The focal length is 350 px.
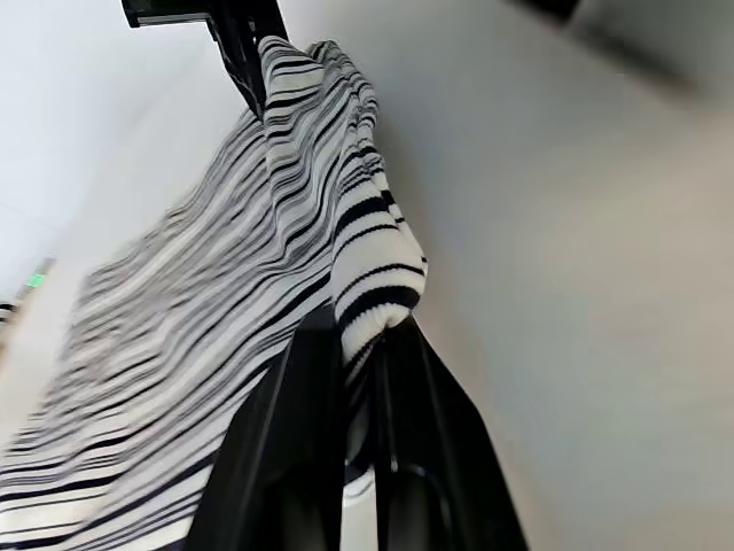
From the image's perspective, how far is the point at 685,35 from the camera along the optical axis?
0.11 m

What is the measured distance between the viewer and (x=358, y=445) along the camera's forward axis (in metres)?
0.07

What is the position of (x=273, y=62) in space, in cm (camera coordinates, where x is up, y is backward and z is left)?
(10.9, -16.3, 4.4)

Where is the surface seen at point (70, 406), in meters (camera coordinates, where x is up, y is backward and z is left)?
(-0.083, -0.255, 0.219)

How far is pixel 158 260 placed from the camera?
27.9 cm

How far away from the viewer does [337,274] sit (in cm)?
7.7

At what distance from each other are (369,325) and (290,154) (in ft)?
0.38

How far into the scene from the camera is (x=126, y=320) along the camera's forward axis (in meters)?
0.27

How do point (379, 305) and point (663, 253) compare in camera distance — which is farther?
point (663, 253)

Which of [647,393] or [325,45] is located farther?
[325,45]

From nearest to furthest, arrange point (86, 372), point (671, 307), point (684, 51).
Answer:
point (671, 307) < point (684, 51) < point (86, 372)

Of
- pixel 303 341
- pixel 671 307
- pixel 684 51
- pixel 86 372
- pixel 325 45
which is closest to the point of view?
pixel 303 341

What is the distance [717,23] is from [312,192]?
0.15m

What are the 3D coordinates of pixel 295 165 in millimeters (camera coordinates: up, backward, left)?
(56, -151, 32)

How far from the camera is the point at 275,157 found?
0.16 meters

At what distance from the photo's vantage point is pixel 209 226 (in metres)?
0.24

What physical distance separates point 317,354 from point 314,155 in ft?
0.34

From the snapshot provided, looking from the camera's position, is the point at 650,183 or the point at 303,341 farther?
the point at 650,183

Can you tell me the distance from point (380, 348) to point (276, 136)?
0.13m

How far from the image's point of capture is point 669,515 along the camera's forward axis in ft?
0.24

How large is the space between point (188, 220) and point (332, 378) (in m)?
0.26

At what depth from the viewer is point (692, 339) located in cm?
8.4

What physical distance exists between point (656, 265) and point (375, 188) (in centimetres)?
7.9
